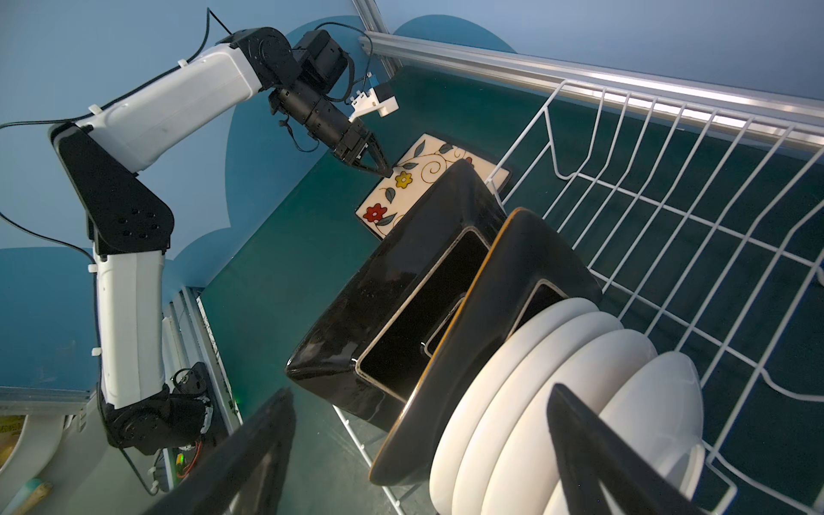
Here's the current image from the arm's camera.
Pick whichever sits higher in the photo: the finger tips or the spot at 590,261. the spot at 590,261
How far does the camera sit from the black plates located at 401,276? ~22.5 cm
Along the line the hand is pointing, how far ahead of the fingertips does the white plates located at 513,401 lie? ~5.3 cm
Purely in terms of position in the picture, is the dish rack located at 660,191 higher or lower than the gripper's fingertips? higher
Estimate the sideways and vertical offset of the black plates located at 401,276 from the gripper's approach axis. left: 1.0 cm and down: 3.6 cm
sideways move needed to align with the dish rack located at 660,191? right: 30.4 cm
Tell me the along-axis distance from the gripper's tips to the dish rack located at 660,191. ~28.4 cm
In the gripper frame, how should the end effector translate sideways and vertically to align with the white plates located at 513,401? right: 6.0 cm and down: 7.1 cm
